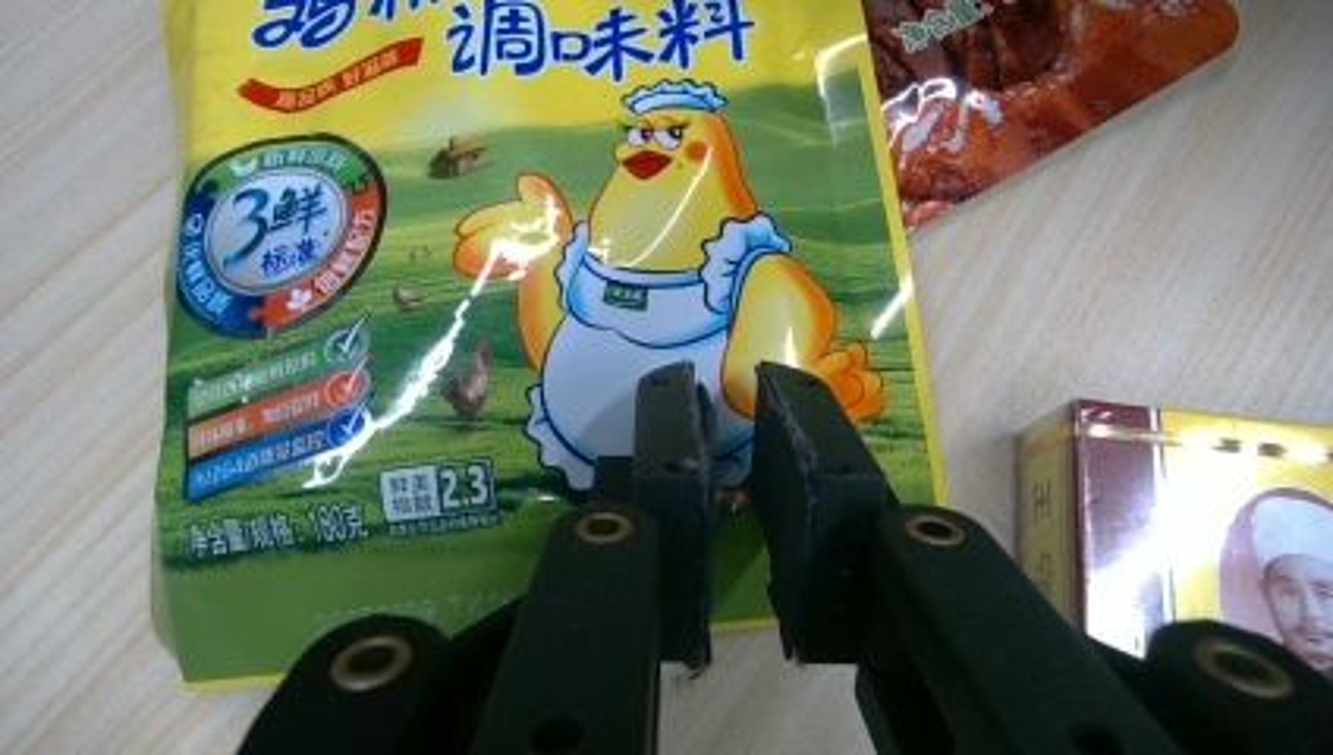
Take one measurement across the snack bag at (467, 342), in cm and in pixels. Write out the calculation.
Physical size ≈ 13.3 cm
Edges: (171, 342), (919, 342)
Size in pixels = 919 - 171 = 748 px
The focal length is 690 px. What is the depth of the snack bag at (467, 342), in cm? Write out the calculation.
Depth = focal length · physical size / size in pixels = 690 · 13.3 / 748 = 12.3 cm
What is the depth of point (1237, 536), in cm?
9.5
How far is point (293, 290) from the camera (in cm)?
11.9
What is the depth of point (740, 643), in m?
0.118
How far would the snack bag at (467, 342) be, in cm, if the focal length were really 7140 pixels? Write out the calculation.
Depth = focal length · physical size / size in pixels = 7140 · 13.3 / 748 = 127.0 cm
